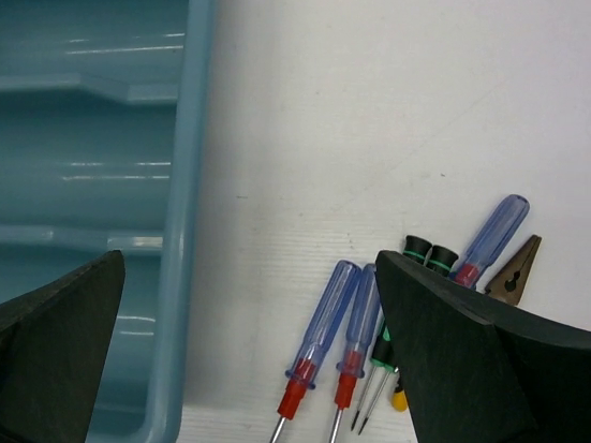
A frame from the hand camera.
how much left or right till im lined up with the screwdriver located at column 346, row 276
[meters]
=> right by 0.072 m
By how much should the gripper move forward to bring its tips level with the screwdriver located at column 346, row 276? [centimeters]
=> roughly 8.2 cm
